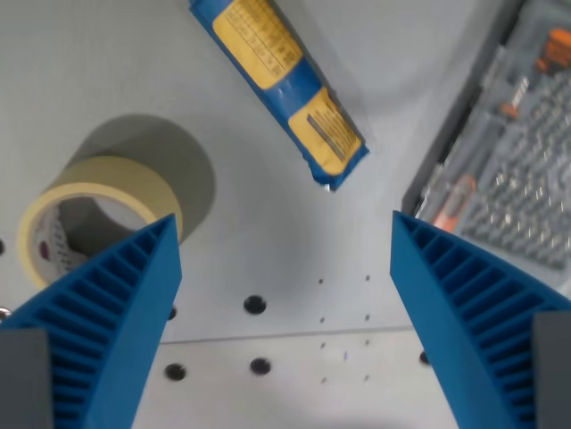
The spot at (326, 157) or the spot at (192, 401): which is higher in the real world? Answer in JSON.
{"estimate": "spot at (326, 157)"}
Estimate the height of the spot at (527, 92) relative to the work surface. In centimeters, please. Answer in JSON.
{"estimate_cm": 1.6}
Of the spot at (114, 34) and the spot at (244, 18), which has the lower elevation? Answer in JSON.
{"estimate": "spot at (114, 34)"}
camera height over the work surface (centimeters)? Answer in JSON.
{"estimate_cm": 35.4}
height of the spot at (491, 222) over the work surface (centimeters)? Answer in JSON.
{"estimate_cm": 1.9}
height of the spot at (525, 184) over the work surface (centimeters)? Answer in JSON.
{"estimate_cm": 1.9}
